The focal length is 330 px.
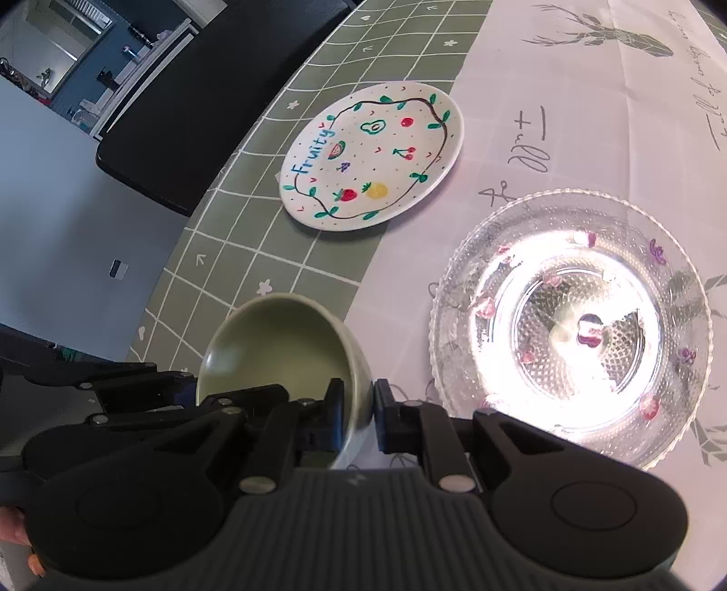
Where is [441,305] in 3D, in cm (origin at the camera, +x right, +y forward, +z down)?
(4.5, 18.1, -0.1)

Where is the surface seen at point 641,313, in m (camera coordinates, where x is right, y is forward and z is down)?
(0.143, 0.128, 0.003)

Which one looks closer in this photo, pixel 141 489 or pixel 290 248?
pixel 141 489

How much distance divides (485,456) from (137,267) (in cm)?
180.2

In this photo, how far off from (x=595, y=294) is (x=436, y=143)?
14.0cm

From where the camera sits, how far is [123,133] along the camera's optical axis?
271mm

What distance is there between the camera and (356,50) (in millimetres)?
310

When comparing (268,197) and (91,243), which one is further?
(91,243)

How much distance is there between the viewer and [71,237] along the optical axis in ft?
3.626

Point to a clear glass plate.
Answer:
(572, 327)

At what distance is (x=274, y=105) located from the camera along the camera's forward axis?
1.080 feet

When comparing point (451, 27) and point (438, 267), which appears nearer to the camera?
point (438, 267)

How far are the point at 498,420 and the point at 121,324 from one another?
73.07 inches

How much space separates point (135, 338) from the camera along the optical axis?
315 mm

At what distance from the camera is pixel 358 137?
0.805ft

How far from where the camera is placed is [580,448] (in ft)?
0.200

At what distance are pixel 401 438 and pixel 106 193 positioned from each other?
5.567 ft

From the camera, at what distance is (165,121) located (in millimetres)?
299
